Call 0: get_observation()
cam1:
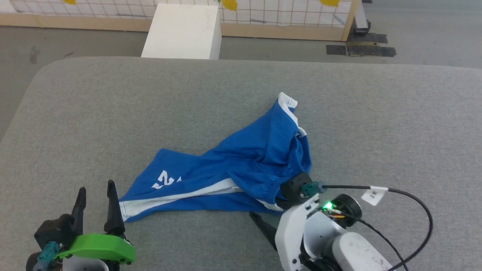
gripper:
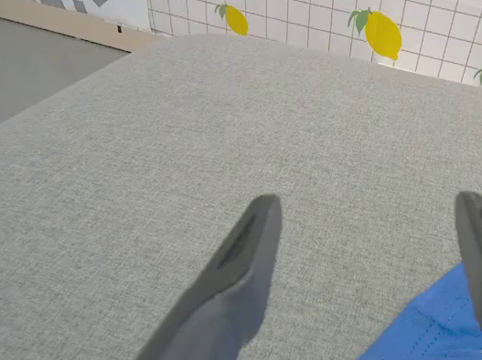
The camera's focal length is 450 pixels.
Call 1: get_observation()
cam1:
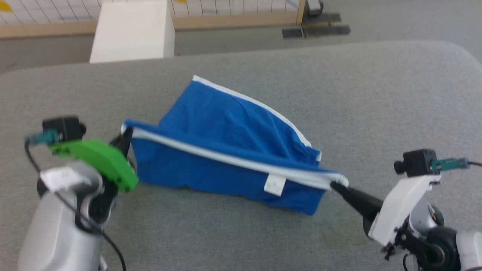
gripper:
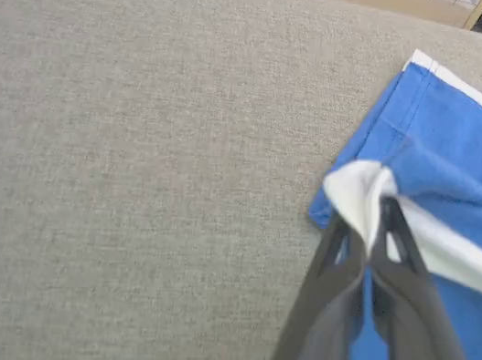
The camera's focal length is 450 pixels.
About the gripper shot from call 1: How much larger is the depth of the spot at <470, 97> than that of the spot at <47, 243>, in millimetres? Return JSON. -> {"answer_mm": 70}
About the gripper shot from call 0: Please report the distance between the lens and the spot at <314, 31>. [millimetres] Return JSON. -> {"answer_mm": 943}
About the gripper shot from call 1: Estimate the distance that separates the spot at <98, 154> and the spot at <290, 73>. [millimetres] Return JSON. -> {"answer_mm": 114}
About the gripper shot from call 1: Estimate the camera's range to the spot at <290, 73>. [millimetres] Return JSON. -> {"answer_mm": 266}
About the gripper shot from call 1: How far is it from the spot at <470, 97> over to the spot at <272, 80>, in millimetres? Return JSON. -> {"answer_mm": 133}
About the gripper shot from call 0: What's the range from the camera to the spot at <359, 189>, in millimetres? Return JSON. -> {"answer_mm": 259}
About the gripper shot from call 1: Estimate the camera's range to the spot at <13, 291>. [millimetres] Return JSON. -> {"answer_mm": 191}
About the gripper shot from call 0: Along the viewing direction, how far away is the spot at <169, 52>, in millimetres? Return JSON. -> {"answer_mm": 450}
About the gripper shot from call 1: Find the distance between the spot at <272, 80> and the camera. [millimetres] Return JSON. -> {"answer_mm": 260}
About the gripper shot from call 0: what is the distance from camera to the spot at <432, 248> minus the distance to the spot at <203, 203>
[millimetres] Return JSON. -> {"answer_mm": -41}
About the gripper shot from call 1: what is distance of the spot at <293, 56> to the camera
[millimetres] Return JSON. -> {"answer_mm": 275}
